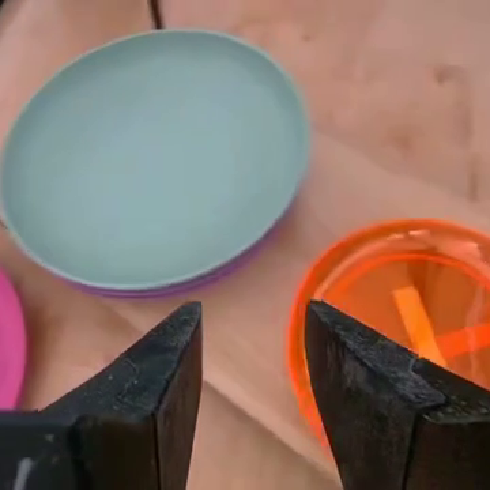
- Moving the mint plate at (151, 157) toward the orange translucent plate at (444, 327): is that a move to the left or to the right in this view?
= right
- To avoid the mint plate at (151, 157), does the gripper need to move down or up in the image?
= down
- To bring the orange translucent plate at (444, 327) over to the mint plate at (151, 157), does the robot need to move it down or up in the image?
= up
